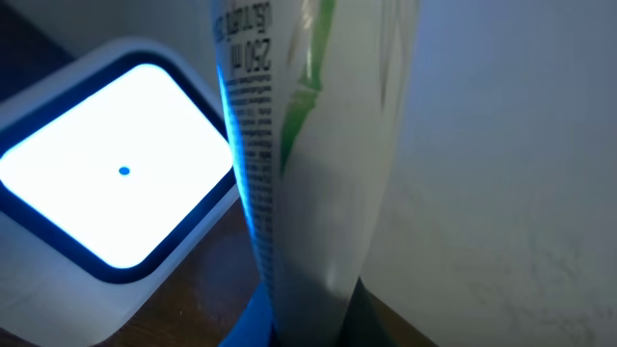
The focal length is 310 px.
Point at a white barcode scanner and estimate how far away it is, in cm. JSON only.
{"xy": [119, 191], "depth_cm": 13.1}
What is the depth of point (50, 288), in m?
0.12
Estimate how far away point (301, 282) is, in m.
0.06
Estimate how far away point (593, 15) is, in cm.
13.0
